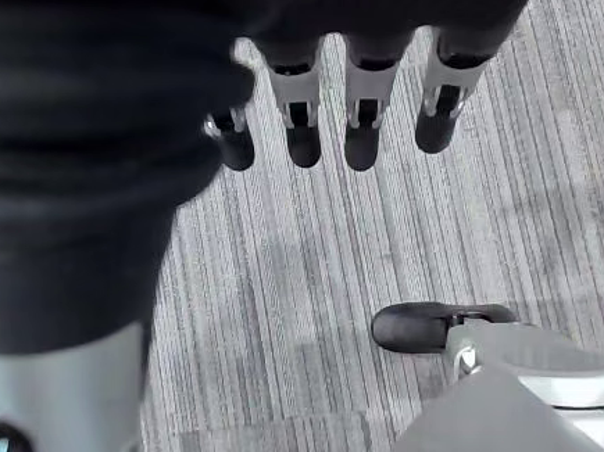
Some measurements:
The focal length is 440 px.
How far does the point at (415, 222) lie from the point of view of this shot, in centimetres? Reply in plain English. From where the picture was taken, the point at (415, 222) is about 61.3 centimetres away.
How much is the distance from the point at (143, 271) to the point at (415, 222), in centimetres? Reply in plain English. The estimated distance from the point at (415, 222) to the point at (143, 271) is 56.4 centimetres.
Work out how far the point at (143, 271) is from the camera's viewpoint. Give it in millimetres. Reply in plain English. The point at (143, 271) lies at roughly 83 millimetres from the camera.
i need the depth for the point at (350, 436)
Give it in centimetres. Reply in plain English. The distance from the camera to the point at (350, 436) is 60.4 centimetres.
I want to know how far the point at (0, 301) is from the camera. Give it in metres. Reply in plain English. From where the picture was taken, the point at (0, 301) is about 0.073 metres away.
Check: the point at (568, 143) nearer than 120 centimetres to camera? Yep
